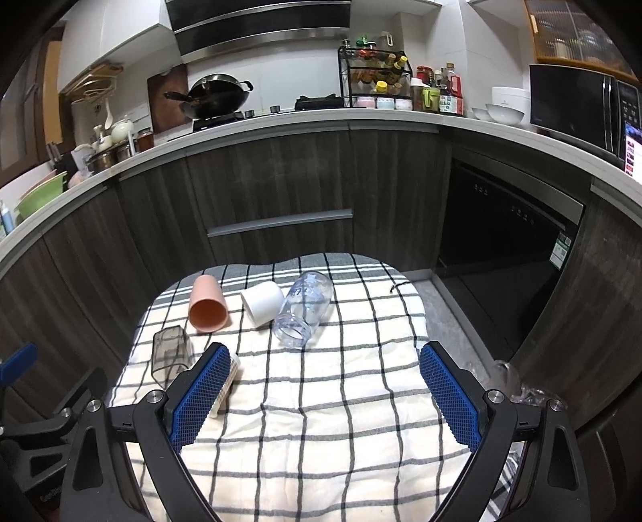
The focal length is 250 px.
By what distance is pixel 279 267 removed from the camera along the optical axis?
0.568m

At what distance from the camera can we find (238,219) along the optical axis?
0.911 metres

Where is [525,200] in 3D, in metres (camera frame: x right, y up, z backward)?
(0.543, 0.205, -0.481)

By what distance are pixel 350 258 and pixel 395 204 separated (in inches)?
19.71

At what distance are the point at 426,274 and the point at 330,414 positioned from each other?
1.053 m

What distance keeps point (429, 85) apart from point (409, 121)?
0.438m

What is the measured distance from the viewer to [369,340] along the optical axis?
386mm

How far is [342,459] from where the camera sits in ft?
0.771

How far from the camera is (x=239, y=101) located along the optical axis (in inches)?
33.22

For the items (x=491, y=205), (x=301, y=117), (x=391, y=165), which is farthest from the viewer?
(x=391, y=165)

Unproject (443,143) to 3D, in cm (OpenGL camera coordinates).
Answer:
(46.8, 52.2, -79.6)

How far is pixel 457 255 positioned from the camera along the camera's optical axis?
2.997ft

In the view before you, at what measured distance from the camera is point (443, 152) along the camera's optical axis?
0.819 meters

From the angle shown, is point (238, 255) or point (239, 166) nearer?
point (239, 166)

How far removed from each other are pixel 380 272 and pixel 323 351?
0.228 meters

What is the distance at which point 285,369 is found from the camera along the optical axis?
13.89 inches

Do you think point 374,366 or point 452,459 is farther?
point 374,366

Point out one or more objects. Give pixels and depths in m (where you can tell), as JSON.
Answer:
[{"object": "pink cup", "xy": [207, 304]}, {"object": "wok", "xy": [219, 95], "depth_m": 0.743}, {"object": "patterned cup", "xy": [230, 378]}, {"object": "spice rack", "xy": [372, 77], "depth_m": 0.963}, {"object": "cloth", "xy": [322, 422], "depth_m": 0.280}, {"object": "black oven door", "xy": [505, 249], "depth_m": 0.610}]
